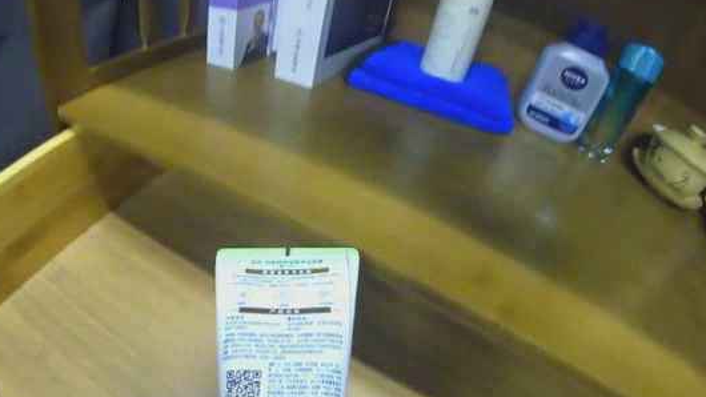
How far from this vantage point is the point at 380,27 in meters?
0.396

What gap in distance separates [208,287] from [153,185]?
0.144m

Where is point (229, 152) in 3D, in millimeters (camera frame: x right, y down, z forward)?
(-72, -33, 254)

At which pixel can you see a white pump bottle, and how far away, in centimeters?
(464,11), 33.5 centimeters

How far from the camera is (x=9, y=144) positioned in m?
0.681

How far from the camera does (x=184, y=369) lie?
24.5 cm

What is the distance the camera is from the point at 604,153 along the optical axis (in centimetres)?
35.7

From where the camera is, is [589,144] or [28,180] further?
[589,144]

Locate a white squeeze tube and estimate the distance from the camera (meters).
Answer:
(284, 391), 0.106 meters

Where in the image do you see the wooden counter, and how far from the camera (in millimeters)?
[413, 191], 253 millimeters

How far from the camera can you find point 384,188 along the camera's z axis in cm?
25.0

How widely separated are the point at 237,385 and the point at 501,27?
0.452 metres

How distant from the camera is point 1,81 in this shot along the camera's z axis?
61.1 centimetres

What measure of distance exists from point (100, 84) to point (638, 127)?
0.511 metres

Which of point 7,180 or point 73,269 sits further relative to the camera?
point 73,269

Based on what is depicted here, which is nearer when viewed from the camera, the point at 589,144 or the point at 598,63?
the point at 598,63

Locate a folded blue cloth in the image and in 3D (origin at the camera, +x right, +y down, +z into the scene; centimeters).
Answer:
(420, 87), at (5.5, -10.4, 34.0)

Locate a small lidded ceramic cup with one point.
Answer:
(680, 164)

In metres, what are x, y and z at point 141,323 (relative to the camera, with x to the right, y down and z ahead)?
(-0.147, 0.096, 0.267)

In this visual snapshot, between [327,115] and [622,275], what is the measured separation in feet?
0.763

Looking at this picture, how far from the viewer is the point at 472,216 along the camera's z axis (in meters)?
0.246

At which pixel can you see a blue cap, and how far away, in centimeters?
[589,36], 29.4 centimeters

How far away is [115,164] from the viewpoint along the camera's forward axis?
32.6cm
